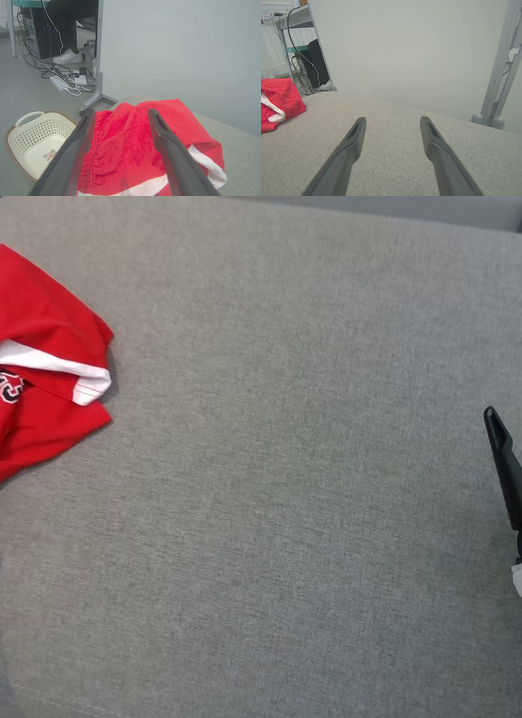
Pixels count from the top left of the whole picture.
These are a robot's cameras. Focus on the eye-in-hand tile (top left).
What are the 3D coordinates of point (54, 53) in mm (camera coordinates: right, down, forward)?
(-785, -465, 1342)

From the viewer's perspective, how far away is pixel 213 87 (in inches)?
23.62

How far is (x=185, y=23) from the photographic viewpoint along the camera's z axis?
536mm

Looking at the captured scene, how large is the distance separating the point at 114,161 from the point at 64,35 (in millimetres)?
1507

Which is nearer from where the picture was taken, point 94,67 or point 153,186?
point 153,186

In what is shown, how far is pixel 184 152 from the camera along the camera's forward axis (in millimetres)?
67

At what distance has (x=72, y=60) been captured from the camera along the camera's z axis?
1.386 metres

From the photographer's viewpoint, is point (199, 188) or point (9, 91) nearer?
point (199, 188)

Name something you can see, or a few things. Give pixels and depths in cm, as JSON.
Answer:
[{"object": "power strip", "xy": [80, 80], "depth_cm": 111.6}, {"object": "cream perforated basket", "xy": [9, 136], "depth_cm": 45.7}, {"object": "garment", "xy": [124, 152], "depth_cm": 16.4}, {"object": "grey post", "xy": [99, 68], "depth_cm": 80.8}]

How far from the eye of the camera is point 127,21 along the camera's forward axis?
62.0 centimetres

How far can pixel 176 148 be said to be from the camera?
70mm

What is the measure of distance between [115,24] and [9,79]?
0.984 m

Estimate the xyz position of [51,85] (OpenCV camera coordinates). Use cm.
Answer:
(-62.6, -9.8, 101.9)

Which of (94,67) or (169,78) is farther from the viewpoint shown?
(94,67)

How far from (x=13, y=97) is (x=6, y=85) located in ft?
0.606

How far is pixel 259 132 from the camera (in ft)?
1.970

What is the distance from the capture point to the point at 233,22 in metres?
0.476

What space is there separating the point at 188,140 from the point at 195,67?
51.0 centimetres
